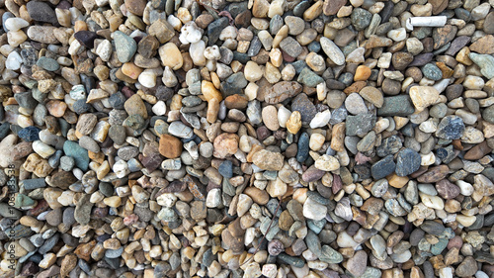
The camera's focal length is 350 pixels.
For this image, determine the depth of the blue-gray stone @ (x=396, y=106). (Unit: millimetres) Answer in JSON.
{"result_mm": 362}
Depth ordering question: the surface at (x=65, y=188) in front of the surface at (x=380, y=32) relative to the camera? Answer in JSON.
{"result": false}
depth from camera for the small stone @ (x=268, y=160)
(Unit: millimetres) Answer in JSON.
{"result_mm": 372}
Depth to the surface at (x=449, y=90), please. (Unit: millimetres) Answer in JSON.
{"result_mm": 365}
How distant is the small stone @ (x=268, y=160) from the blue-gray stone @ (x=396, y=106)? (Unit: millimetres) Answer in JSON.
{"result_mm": 146}
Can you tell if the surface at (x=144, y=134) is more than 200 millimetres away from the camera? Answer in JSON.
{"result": true}
